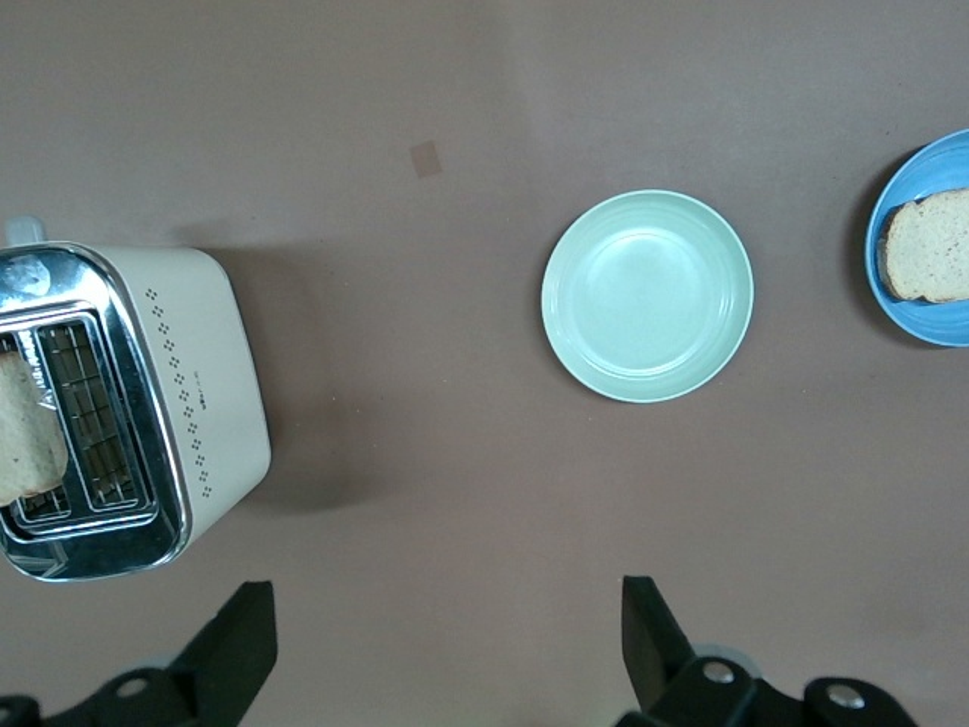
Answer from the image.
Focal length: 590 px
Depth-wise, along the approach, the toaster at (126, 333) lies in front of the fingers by 25 centimeters.
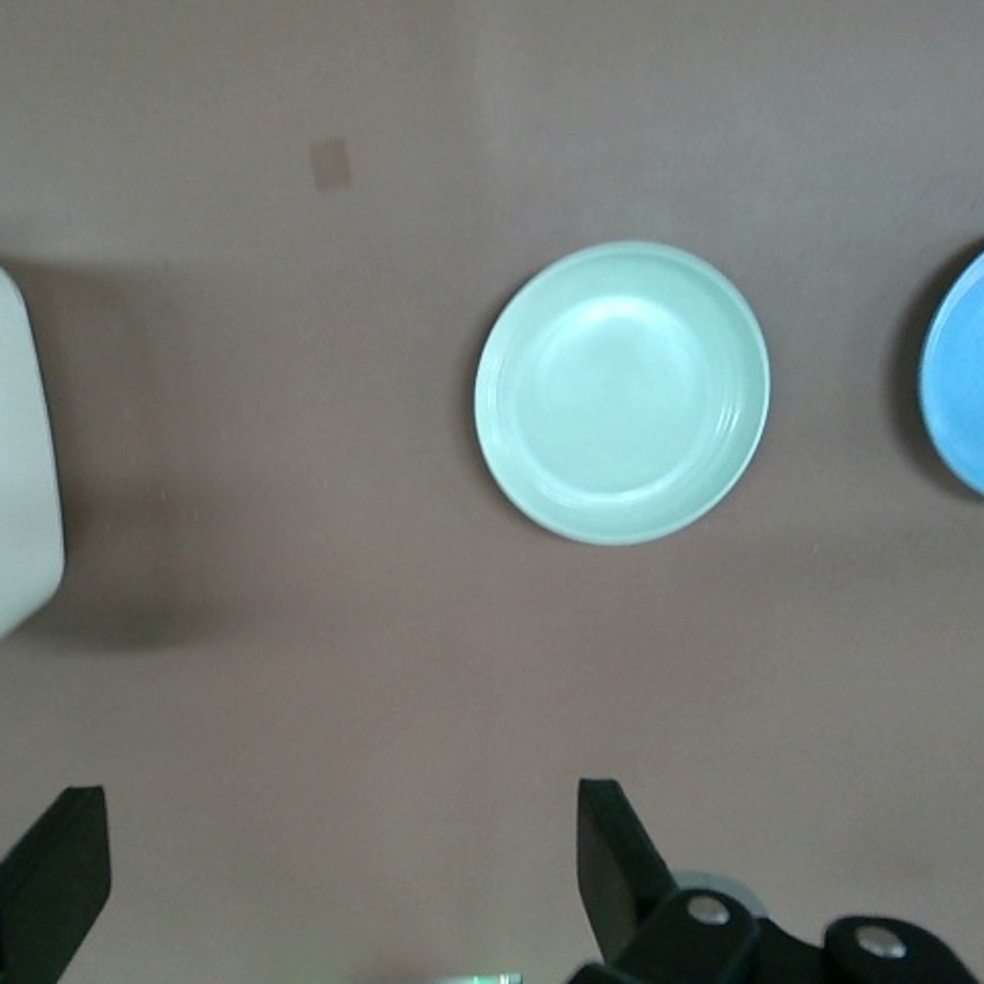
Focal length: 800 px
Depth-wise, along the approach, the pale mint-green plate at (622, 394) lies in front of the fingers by 40 centimeters.
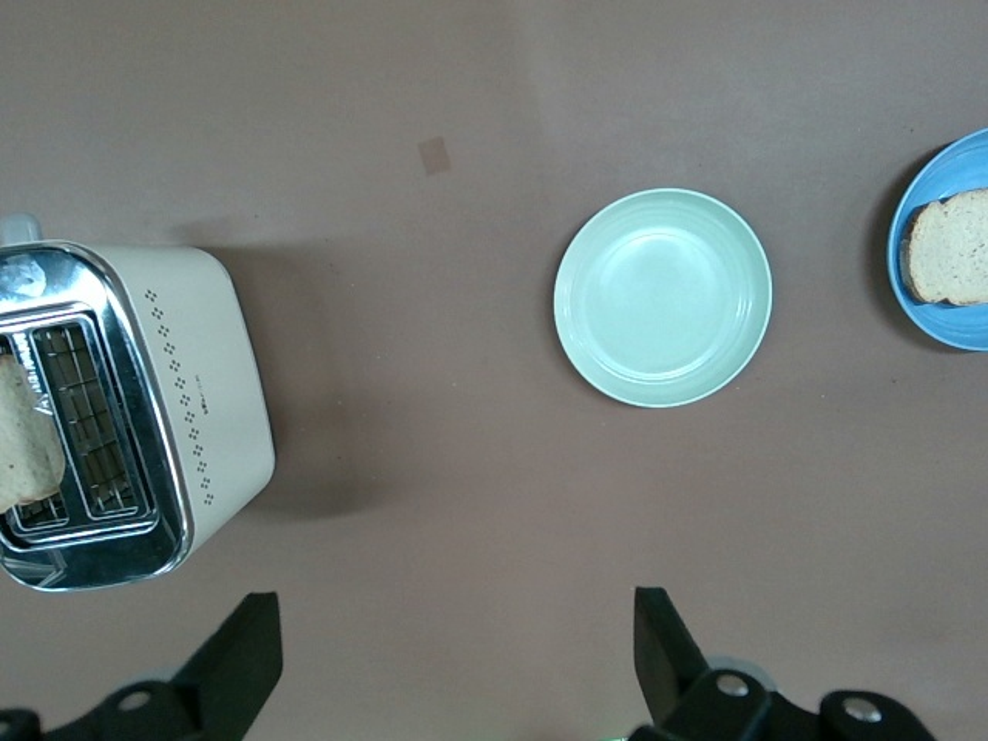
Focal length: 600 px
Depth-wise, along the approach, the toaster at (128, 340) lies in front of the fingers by 24 centimeters.
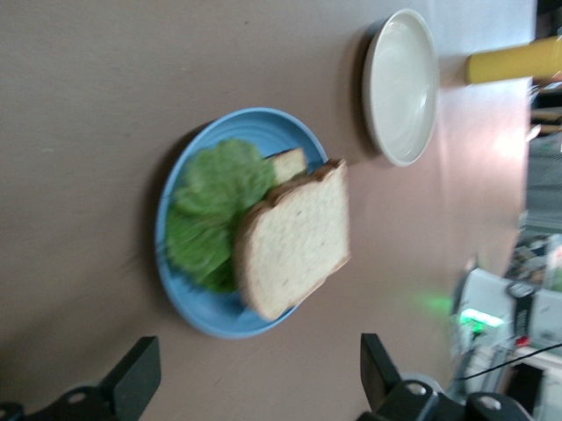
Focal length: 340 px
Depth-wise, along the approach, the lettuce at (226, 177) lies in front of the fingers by 10 centimeters.
